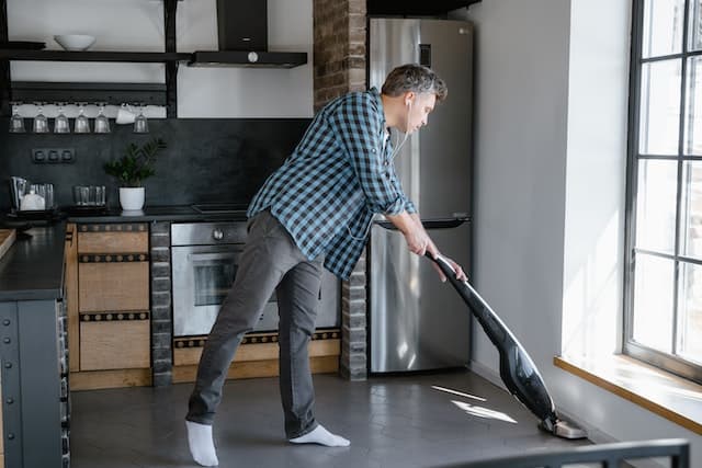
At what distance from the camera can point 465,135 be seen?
4.64 meters

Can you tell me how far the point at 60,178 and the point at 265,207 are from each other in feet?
6.41

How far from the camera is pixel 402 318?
465 cm

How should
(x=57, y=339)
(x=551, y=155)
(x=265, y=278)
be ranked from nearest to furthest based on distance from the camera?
(x=57, y=339) → (x=265, y=278) → (x=551, y=155)

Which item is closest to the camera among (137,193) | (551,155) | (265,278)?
(265,278)

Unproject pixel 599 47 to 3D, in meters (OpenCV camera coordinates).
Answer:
(1.01, -0.76, 3.80)

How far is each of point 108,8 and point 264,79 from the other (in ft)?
2.91

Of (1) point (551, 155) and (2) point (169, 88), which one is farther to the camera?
(2) point (169, 88)

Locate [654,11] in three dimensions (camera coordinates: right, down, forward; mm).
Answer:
(1200, -881, 3707)

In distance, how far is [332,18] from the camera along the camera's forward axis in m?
4.68

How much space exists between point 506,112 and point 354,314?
1.22 meters

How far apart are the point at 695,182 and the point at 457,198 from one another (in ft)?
4.61

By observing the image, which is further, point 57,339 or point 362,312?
point 362,312

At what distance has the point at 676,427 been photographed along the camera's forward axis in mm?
3164

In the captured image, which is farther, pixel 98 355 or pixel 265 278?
pixel 98 355

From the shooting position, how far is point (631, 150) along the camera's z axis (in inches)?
152

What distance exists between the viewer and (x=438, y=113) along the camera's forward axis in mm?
4578

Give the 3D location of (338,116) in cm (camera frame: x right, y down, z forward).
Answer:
(-4, -40, 322)

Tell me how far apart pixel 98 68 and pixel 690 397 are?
3.27 metres

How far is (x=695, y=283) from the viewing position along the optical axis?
348 cm

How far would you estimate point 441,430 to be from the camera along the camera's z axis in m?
3.83

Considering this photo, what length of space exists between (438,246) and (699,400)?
1696 mm

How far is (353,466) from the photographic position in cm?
342
